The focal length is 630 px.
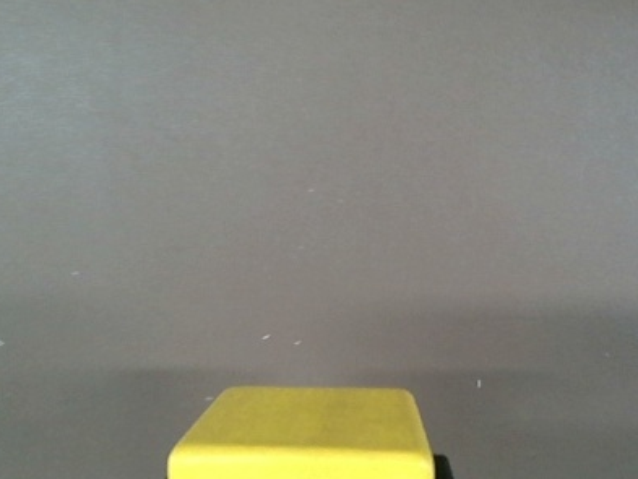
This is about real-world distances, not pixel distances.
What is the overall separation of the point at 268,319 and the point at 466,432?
0.317ft

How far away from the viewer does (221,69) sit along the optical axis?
255mm

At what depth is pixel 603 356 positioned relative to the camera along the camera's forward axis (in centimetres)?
25.6

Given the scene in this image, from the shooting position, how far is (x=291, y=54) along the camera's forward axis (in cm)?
25.4

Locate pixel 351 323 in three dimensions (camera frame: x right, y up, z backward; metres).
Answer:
(0.014, -0.035, -0.259)

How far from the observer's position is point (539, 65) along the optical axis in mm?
250

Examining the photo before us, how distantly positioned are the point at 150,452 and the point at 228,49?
0.169m

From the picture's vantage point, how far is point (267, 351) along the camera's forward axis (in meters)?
0.261

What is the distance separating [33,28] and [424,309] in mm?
193

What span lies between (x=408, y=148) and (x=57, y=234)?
147mm

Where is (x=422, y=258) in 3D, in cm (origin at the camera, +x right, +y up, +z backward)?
(4.3, -0.8, -25.6)

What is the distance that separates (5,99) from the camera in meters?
0.260

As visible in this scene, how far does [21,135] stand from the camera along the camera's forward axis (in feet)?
0.854

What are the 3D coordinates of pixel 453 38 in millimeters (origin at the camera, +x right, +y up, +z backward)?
(54, 80, -251)

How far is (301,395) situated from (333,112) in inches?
5.27

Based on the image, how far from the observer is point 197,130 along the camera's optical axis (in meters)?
0.257

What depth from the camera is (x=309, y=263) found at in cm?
25.8

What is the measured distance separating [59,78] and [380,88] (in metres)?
0.128
